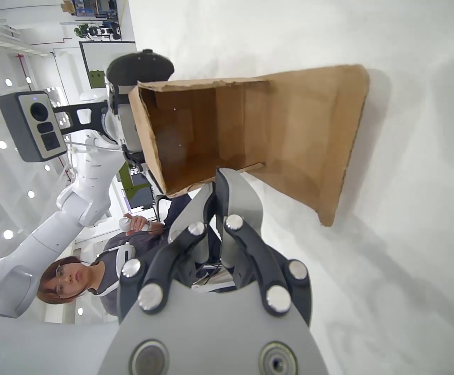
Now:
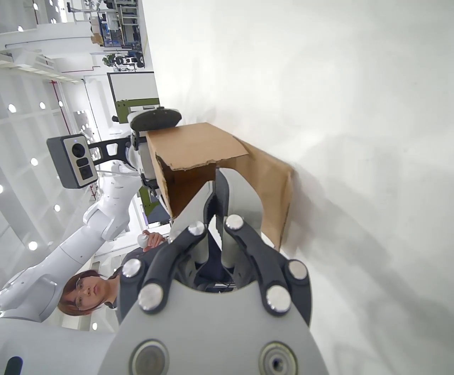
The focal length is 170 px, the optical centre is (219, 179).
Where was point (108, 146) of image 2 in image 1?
[78, 112]
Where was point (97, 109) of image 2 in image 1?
[68, 86]
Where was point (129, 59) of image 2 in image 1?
[104, 29]
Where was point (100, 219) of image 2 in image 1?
[76, 203]
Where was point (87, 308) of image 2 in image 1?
[69, 295]
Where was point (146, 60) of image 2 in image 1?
[123, 30]
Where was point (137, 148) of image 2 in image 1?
[116, 111]
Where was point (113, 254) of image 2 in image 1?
[95, 240]
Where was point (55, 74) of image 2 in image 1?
[21, 47]
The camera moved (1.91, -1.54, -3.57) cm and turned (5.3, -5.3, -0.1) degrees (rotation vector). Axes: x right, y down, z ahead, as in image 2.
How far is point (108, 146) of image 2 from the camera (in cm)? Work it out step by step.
Same point in image 1: (78, 112)
Lens distortion: too large to triangulate
Depth ≈ 28.5 cm
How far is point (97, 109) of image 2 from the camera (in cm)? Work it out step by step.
Same point in image 1: (68, 86)
Lens distortion: too large to triangulate
Depth ≈ 568.4 cm
